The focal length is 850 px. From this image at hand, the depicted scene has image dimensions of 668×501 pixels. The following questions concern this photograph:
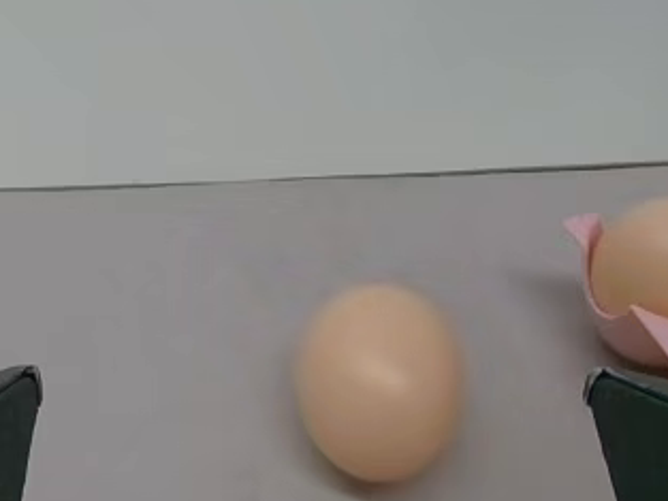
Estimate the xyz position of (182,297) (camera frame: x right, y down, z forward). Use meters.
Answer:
(-0.042, 0.013, 0.232)

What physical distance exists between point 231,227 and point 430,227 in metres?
0.06

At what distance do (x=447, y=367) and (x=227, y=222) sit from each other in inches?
3.78

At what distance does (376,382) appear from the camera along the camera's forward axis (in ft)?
0.60

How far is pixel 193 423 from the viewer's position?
0.20 metres

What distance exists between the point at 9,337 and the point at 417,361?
104 millimetres

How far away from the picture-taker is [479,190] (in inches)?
11.66

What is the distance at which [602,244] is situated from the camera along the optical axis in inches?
8.99

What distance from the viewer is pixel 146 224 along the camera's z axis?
253 mm

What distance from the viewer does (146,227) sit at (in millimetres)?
253

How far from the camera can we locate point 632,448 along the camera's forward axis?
98mm

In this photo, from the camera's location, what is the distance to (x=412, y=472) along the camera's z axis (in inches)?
7.57

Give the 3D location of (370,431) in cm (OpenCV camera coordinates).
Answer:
(0.8, 4.0, 18.5)

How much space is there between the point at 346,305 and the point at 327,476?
0.04m

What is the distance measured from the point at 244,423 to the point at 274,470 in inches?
0.60

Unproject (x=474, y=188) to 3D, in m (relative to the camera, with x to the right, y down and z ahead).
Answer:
(0.047, -0.020, 0.297)

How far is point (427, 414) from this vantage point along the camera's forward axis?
18.7cm
